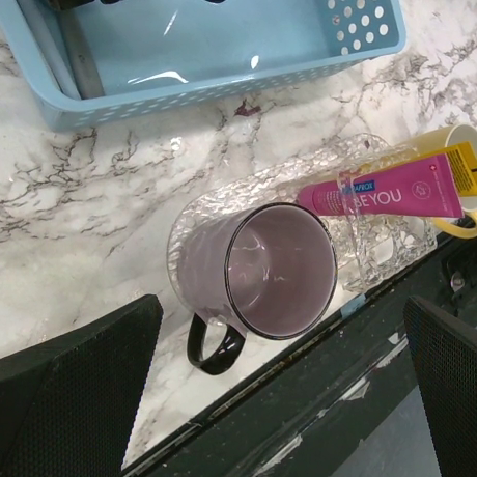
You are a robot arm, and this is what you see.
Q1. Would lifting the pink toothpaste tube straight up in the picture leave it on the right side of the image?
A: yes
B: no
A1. A: yes

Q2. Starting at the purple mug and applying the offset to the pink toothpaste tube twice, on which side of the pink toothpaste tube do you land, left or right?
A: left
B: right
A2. B: right

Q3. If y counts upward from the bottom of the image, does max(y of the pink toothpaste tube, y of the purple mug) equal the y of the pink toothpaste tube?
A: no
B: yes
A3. B: yes

